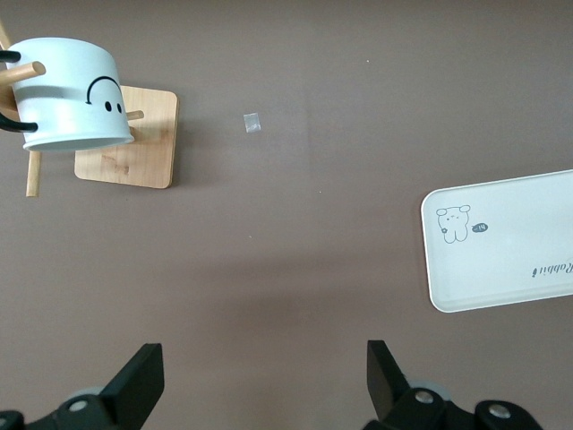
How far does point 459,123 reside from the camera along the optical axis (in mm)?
580

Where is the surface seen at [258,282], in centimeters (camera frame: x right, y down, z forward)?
(-5.4, 11.1, 60.3)

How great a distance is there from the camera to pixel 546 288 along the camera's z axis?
0.60m

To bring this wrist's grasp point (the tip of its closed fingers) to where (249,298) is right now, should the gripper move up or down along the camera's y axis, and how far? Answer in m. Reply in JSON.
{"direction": "down", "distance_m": 0.077}

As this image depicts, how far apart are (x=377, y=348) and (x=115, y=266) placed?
56.9 centimetres

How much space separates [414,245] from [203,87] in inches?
17.48

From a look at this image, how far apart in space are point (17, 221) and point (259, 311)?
444 millimetres

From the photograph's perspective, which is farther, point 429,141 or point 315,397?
point 315,397

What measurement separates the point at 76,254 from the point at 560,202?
839mm

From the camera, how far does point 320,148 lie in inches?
22.93

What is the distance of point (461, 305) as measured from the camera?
1.982 ft

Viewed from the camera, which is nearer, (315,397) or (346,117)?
(346,117)

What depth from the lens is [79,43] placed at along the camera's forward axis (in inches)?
11.96

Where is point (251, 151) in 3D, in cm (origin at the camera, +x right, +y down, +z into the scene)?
(-6.4, -11.2, 58.2)

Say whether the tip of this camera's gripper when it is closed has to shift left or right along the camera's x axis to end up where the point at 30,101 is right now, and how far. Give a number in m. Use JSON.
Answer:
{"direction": "left", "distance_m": 0.209}

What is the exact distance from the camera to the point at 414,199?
0.59 metres

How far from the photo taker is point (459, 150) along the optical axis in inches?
23.00

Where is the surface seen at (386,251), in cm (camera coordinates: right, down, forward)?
(16.8, 5.6, 59.9)

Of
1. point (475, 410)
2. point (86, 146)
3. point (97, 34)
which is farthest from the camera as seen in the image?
point (97, 34)

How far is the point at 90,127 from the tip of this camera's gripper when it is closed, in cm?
26.1

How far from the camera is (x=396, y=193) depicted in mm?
590

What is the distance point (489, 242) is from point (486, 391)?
0.27 m

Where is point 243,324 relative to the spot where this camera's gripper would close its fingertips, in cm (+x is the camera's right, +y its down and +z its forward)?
(-6.9, 12.4, 44.5)

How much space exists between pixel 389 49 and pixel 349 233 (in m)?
0.31

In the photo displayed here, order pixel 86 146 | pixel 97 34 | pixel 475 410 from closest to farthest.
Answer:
pixel 475 410
pixel 86 146
pixel 97 34

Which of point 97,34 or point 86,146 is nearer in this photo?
point 86,146

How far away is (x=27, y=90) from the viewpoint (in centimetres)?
28.9
